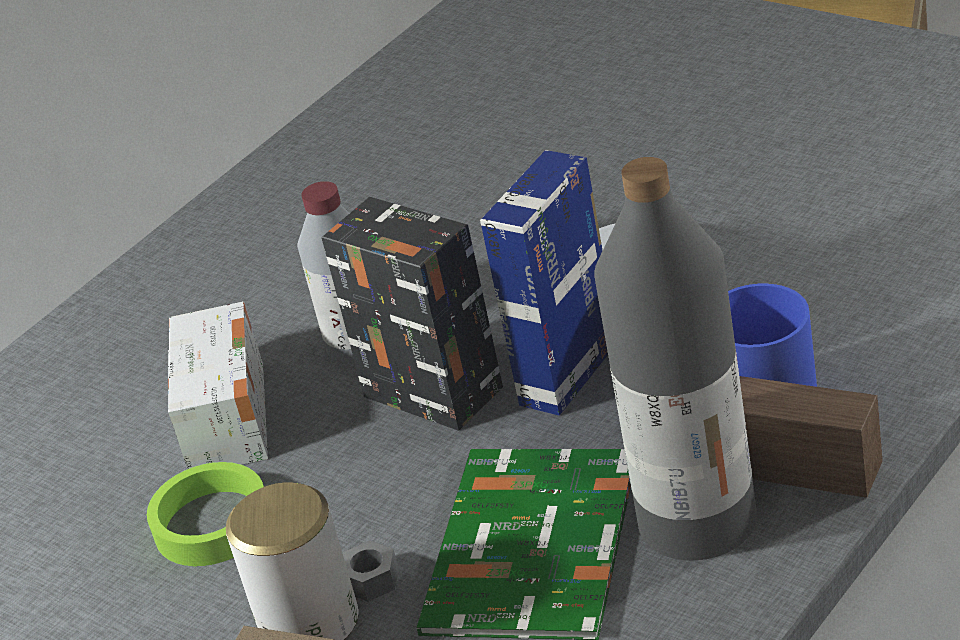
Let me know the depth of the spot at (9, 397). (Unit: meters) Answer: 1.8 metres
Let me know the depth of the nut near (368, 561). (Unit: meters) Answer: 1.6 metres
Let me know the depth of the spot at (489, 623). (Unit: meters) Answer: 1.5 metres
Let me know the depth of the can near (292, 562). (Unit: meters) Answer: 1.5 metres
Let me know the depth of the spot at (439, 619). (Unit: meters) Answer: 1.5 metres
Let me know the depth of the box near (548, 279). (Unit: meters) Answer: 1.6 metres
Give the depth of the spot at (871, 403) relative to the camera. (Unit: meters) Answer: 1.5 metres
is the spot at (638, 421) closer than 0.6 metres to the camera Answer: no
